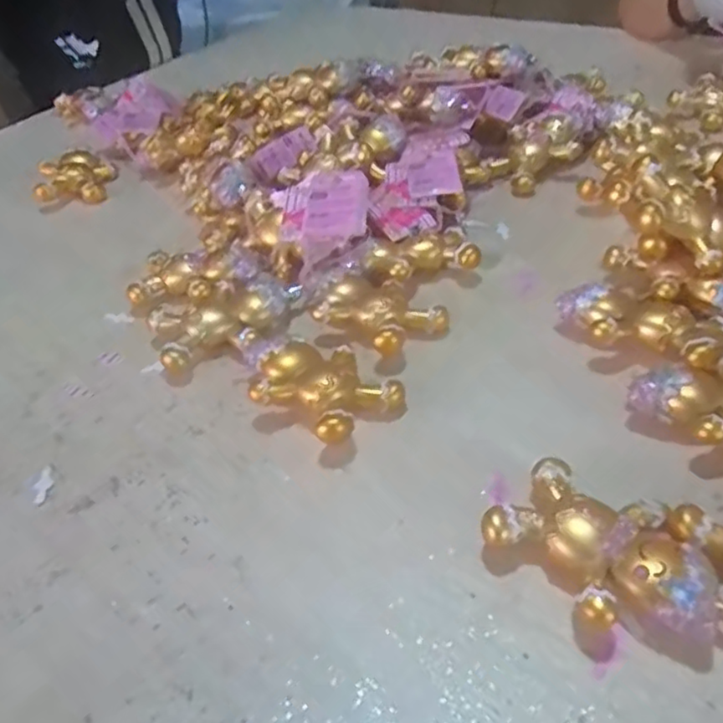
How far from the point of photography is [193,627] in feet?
1.134

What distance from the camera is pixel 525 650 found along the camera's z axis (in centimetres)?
32.0

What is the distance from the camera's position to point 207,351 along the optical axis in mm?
510

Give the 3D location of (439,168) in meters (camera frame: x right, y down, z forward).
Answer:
(0.074, -0.181, 0.612)

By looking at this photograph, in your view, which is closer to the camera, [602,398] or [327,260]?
[602,398]

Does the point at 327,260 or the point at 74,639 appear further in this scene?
the point at 327,260

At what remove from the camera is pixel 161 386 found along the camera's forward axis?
491 mm

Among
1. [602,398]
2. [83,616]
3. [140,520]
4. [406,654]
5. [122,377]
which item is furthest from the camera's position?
[122,377]

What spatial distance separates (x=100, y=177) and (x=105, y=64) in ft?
1.543

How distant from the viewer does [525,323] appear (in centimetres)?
51.6

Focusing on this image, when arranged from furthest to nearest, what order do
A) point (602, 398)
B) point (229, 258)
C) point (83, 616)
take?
point (229, 258)
point (602, 398)
point (83, 616)

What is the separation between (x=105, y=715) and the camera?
0.316 metres

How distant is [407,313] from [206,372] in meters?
0.161

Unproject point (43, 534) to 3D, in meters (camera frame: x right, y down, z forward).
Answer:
(-0.196, 0.106, 0.401)

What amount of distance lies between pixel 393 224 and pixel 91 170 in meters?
0.410

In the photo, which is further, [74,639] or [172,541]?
[172,541]

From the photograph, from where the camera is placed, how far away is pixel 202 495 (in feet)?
1.355

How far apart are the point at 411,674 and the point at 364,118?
56.6 cm

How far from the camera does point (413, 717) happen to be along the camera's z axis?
11.79 inches

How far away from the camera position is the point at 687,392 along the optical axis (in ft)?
1.327

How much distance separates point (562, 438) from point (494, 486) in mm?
60

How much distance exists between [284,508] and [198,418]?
0.349 feet

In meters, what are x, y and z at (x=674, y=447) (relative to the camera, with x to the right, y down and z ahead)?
(0.196, 0.054, 0.408)
